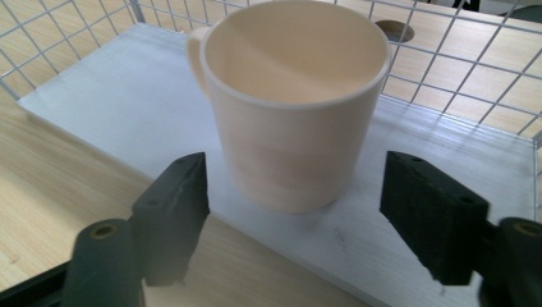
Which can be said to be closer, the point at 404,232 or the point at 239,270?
the point at 404,232

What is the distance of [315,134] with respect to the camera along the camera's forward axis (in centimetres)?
11.3

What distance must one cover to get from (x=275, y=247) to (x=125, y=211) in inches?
4.39

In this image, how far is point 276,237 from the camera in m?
0.163

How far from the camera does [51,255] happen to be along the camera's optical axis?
18.0 centimetres

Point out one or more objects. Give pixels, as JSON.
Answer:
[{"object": "cream cup", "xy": [298, 108]}]

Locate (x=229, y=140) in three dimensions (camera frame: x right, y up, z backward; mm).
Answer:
(-20, 6, -135)

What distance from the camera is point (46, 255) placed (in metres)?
0.180

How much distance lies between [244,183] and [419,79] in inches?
8.43

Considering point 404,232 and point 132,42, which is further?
point 132,42

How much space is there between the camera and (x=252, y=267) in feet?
0.557

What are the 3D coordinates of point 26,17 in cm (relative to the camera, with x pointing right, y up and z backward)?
(-33.4, 18.6, -37.8)

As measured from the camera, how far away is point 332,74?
0.162m

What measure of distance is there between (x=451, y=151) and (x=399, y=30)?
19.8cm

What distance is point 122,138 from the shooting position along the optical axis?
21.4 centimetres

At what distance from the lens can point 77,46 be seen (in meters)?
0.329

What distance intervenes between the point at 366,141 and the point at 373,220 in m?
0.062

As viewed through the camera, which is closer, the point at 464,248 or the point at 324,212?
the point at 464,248
